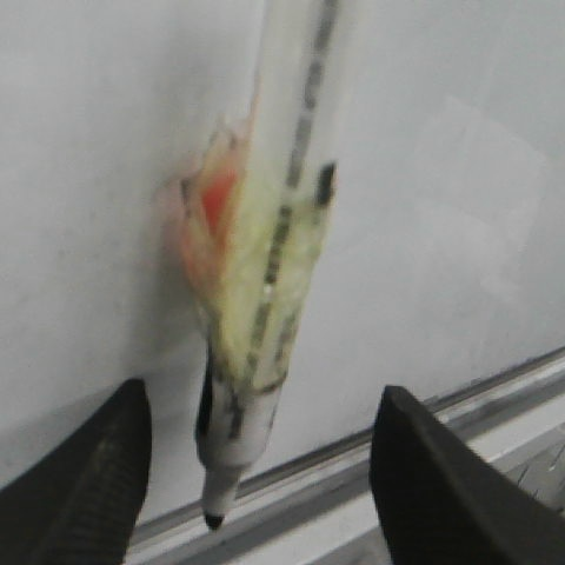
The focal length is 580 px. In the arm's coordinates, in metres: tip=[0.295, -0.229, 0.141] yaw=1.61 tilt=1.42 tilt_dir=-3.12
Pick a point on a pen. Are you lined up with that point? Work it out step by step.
Pen: at (281, 236)
Going straight down, the gripper lands at: (262, 423)
Gap right in the image ≈ -0.004 m
Gap up in the image ≈ -0.008 m (measured parallel to the ground, though from here the point appears above the landing spot)
Image right, in the arm's axes = (cos(yaw), sin(yaw)) = (cos(1.61), sin(1.61)) = (-0.039, 0.999)
Image up, in the arm's axes = (-sin(yaw), cos(yaw)) = (-0.999, -0.039)
Move = gap right * image right + gap up * image up = -0.004 * (-0.039, 0.999) + (-0.008) * (-0.999, -0.039) = (0.008, -0.004) m
Target = tip + move = (0.295, -0.229) + (0.008, -0.004) = (0.303, -0.233) m
Distance to move = sqrt(0.008^2 + (-0.004)^2) = 0.009 m
Lined up (within 0.02 m)? 0.009 < 0.02, so yes
